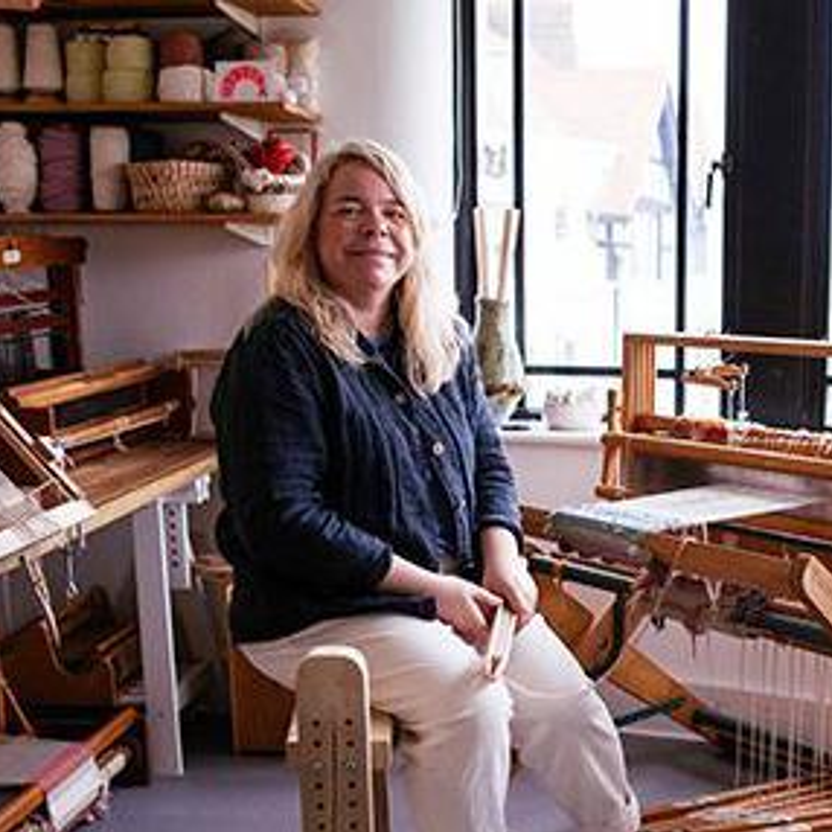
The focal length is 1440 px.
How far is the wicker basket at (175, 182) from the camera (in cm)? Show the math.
Edge pixels: (126, 180), (224, 180)
Actual size ≈ 21.1 cm
Apparent size = 224 - 126 = 98 px
Depth = focal length × actual size / apparent size = 1440 × 21.1 / 98 = 310.0 cm
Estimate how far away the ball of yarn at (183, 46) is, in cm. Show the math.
Edge pixels: (156, 50), (204, 50)
Actual size ≈ 10.4 cm
Apparent size = 204 - 156 = 48 px
Depth = focal length × actual size / apparent size = 1440 × 10.4 / 48 = 312.0 cm
